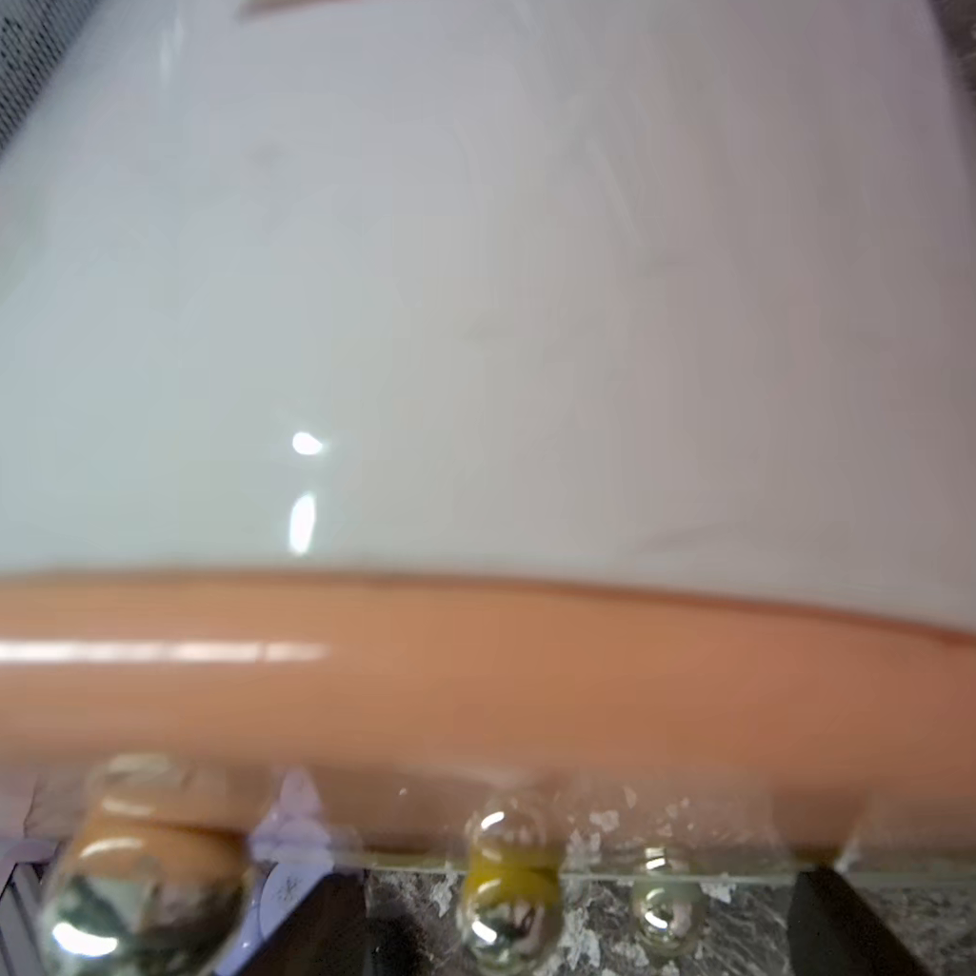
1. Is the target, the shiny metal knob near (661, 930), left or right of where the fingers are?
right
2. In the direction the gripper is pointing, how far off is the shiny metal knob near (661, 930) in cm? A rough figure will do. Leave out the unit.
9
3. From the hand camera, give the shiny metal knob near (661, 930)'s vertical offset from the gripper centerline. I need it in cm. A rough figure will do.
down: 14
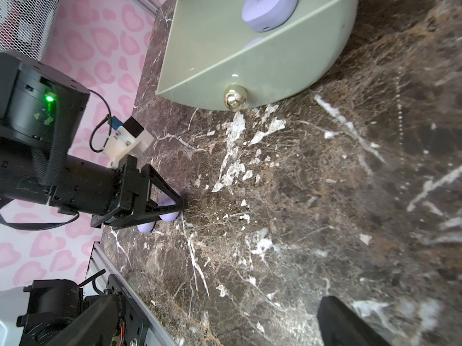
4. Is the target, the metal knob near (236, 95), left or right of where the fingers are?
right
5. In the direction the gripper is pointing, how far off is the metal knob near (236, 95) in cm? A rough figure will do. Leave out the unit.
15
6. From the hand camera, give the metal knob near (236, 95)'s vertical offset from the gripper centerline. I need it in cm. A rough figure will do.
up: 7
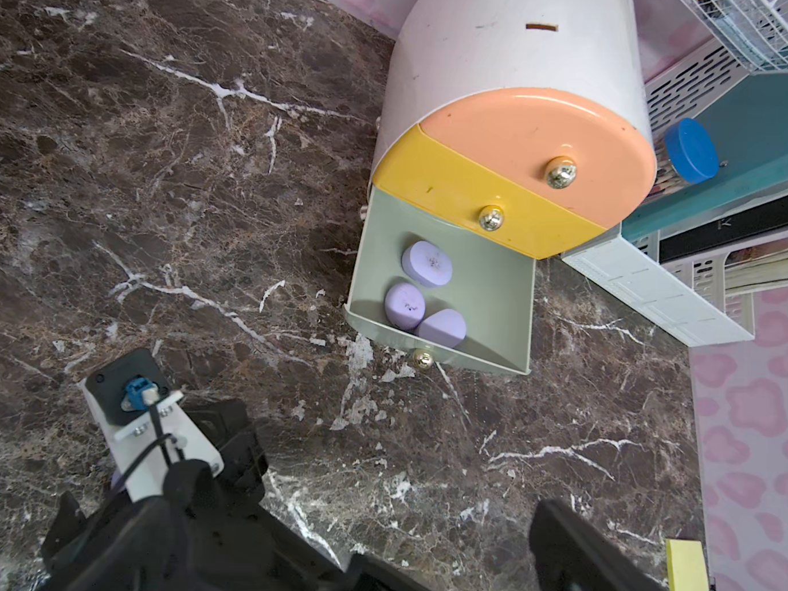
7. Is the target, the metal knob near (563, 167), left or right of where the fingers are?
right
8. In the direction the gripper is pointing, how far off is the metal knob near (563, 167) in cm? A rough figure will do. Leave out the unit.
24
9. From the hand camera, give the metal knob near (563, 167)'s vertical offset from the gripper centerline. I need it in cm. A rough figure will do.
up: 4
